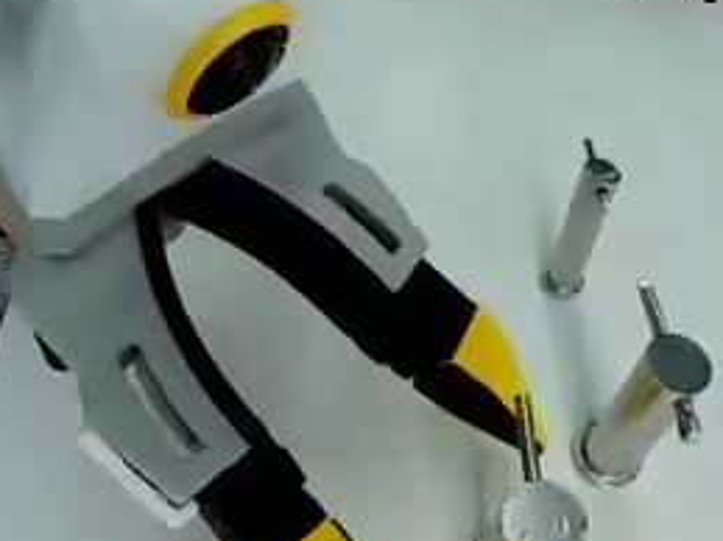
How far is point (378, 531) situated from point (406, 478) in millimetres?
20

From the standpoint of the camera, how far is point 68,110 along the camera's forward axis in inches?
3.23

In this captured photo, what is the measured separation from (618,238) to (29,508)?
26.8cm

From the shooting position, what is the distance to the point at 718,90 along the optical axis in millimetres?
345

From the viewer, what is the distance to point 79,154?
90mm

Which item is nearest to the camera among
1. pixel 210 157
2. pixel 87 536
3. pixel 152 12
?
pixel 152 12

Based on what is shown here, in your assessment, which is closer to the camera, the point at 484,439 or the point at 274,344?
the point at 484,439

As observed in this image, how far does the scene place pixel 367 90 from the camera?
32.5cm

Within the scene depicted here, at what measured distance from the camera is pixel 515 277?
23.5 centimetres

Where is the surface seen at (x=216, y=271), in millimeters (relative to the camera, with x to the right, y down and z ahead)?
(-61, 0, 241)

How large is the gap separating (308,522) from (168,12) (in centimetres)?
10.4

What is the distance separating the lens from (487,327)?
161 millimetres

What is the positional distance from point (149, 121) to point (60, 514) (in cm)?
15.1

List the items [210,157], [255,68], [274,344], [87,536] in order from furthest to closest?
[274,344] → [87,536] → [210,157] → [255,68]

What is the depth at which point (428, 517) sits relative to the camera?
0.17 metres

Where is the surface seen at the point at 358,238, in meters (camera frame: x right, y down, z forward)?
(-0.001, -0.008, 0.155)

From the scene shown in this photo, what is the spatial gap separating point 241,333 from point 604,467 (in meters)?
0.14

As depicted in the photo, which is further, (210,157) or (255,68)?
(210,157)

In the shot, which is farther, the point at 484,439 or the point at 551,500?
the point at 484,439

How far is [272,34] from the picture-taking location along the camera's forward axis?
0.308 ft

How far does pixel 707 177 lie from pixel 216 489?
29.0cm

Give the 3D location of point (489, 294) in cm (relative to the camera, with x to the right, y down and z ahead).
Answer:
(5.1, 0.9, 23.0)

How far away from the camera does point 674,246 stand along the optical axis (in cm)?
24.6
